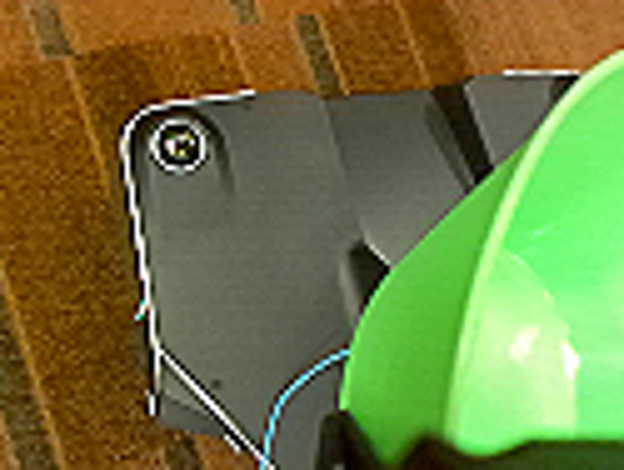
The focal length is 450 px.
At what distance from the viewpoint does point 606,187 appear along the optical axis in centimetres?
17.2

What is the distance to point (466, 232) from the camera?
11.7 cm

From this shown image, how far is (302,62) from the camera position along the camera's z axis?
83.6 centimetres

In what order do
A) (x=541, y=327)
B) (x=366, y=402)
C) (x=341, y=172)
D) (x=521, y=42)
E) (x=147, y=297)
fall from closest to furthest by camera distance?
(x=366, y=402), (x=541, y=327), (x=147, y=297), (x=341, y=172), (x=521, y=42)

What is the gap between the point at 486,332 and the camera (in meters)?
0.169

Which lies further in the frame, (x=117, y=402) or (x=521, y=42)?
(x=521, y=42)

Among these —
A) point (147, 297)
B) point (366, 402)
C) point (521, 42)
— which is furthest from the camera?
point (521, 42)

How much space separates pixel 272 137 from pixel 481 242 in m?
0.397

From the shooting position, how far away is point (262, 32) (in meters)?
0.817

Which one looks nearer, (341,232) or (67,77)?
(341,232)

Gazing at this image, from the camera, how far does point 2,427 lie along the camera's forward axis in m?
0.598

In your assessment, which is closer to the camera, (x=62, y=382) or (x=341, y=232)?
(x=341, y=232)

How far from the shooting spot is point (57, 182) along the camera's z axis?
2.168 ft

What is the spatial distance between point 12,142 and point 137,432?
0.471 metres

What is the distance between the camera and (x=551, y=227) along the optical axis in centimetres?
17.8

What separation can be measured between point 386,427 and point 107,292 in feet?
2.094

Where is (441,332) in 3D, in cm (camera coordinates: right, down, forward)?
(2.9, 2.2, 10.5)

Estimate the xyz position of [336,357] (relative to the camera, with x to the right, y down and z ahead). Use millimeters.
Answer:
(23, 117, 436)

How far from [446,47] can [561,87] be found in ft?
1.302

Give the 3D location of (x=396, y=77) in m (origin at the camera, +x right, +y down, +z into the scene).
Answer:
(0.164, -0.308, 0.900)

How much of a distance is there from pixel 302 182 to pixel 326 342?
164 mm

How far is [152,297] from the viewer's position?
0.412 metres

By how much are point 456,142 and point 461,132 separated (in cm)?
1.3
